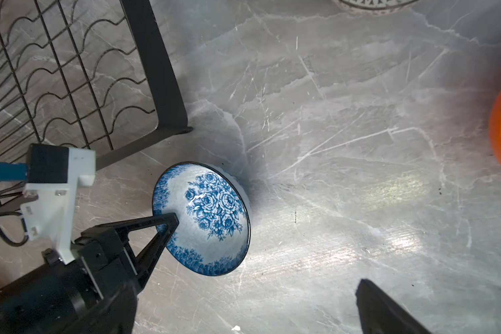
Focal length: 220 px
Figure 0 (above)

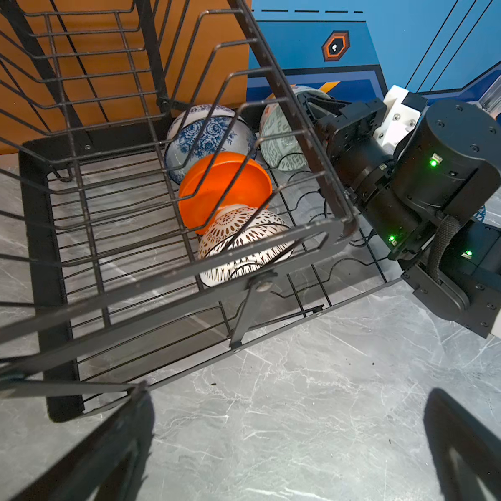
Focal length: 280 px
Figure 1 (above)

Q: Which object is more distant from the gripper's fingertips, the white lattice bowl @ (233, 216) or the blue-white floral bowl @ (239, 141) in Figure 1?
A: The blue-white floral bowl
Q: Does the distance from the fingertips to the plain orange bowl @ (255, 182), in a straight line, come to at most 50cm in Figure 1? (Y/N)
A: Y
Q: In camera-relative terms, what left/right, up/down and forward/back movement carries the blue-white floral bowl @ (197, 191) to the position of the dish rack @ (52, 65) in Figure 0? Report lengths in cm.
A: Left 23.0cm; up 16.8cm; forward 7.0cm
